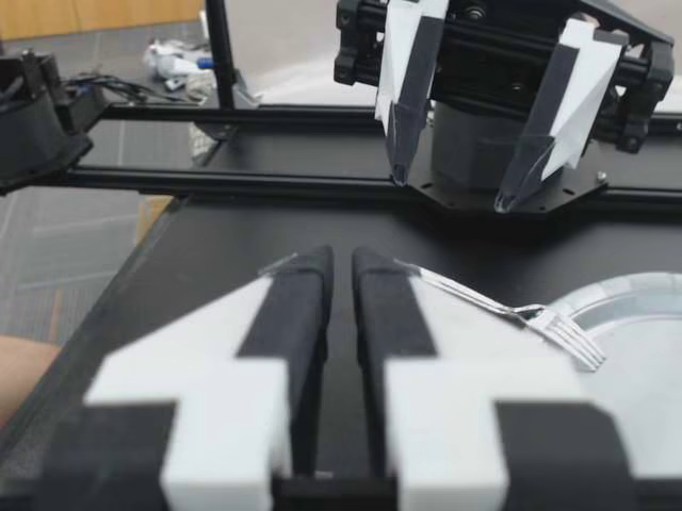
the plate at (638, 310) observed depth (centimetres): 51
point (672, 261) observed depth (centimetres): 57
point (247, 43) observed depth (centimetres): 83
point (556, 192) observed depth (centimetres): 62
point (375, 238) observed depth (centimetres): 62
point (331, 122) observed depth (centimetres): 83
